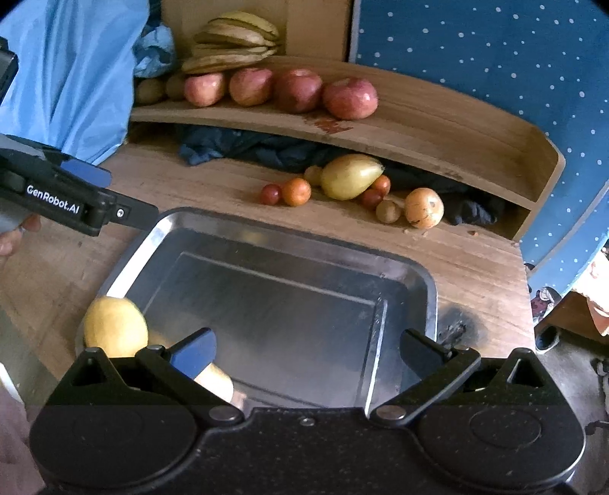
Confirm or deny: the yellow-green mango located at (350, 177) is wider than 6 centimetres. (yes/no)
No.

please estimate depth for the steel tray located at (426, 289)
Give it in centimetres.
Depth: 23.2 centimetres.

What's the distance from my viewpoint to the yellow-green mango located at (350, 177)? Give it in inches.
The yellow-green mango located at (350, 177) sits about 11.6 inches away.

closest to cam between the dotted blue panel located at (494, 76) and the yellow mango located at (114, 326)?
The yellow mango is closer to the camera.

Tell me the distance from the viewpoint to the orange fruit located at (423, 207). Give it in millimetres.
Roughly 278 millimetres.

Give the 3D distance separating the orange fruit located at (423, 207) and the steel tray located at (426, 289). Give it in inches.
That's roughly 3.7 inches.

